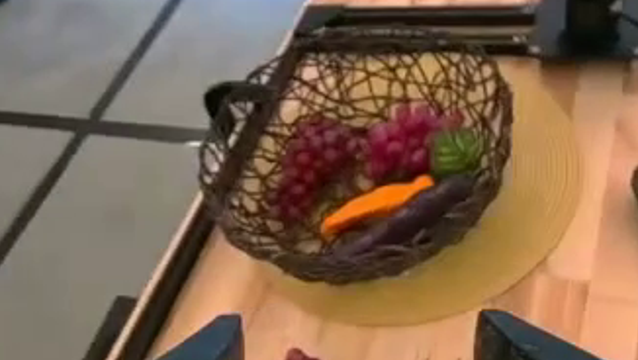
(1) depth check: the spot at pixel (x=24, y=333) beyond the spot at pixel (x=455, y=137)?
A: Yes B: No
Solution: A: Yes
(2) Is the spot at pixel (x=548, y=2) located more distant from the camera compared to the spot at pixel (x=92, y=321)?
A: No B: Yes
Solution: A: No
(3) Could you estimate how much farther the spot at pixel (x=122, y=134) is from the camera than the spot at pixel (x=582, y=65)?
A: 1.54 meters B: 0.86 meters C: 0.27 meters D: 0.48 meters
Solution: A: 1.54 meters
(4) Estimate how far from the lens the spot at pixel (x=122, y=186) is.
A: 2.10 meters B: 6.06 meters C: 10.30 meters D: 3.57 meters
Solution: A: 2.10 meters
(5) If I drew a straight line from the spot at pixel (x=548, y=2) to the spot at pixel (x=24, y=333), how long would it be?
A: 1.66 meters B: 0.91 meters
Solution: A: 1.66 meters
